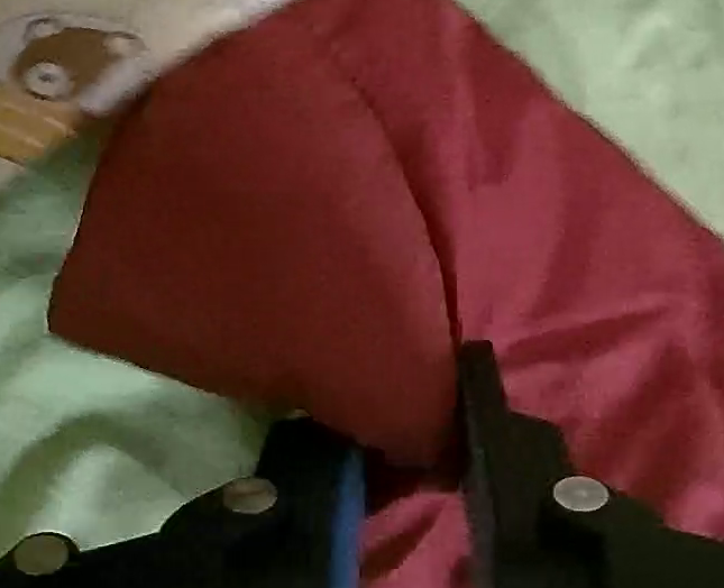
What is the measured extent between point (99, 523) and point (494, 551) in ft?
0.31

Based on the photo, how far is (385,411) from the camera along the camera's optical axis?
10.8cm

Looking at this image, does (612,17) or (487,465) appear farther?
(612,17)

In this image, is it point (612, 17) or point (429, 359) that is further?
point (612, 17)

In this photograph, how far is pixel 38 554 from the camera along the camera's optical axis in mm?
70

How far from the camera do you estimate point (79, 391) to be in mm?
147

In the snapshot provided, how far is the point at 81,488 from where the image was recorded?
0.14 meters

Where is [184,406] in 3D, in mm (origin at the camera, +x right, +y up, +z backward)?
(-40, -26, -155)

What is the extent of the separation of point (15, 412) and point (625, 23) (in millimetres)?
268

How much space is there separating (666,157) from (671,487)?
0.13m

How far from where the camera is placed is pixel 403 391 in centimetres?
10.9

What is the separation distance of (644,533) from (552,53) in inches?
8.46

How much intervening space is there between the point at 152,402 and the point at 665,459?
0.444 ft

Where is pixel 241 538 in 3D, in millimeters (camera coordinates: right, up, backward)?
(-14, -28, -76)

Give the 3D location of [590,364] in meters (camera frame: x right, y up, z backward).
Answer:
(0.063, -0.021, -0.188)

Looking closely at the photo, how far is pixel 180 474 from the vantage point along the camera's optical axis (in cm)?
14.9

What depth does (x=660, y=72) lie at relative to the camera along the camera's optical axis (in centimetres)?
26.4

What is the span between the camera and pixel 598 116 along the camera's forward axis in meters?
0.24

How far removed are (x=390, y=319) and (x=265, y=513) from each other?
4.3cm

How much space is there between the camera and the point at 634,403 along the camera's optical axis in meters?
0.19
